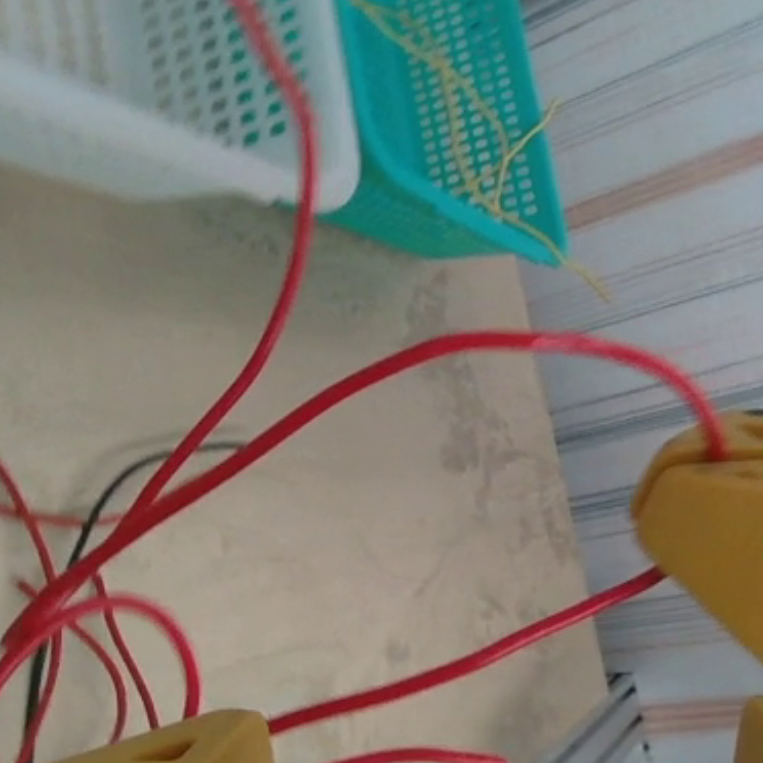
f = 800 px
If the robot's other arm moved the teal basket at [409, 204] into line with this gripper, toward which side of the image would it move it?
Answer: right
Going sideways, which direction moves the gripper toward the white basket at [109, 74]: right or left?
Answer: left
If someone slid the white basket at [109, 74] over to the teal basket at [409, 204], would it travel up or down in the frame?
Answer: down
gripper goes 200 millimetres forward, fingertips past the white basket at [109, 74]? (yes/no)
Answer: no
